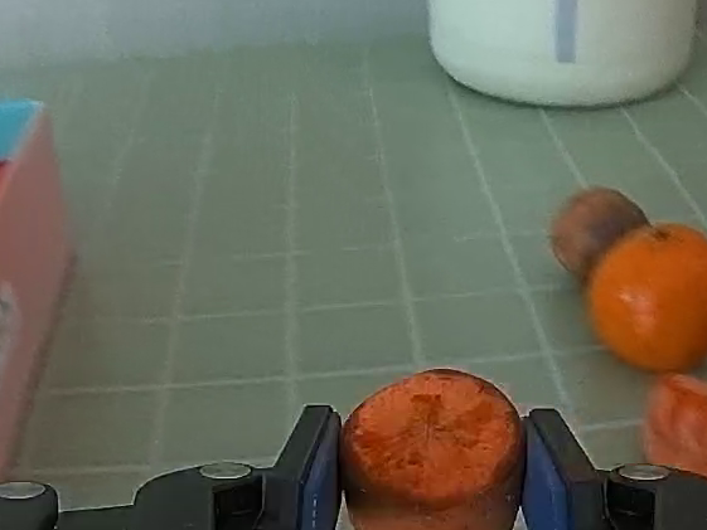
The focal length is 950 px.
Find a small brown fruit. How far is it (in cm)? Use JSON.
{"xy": [591, 218], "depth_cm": 28.3}
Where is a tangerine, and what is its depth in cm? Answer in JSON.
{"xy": [661, 292], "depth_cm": 24.4}
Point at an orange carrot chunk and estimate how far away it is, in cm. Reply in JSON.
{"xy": [458, 497], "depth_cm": 12.5}
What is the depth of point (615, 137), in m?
0.389
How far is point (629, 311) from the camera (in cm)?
24.7
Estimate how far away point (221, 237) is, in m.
0.329
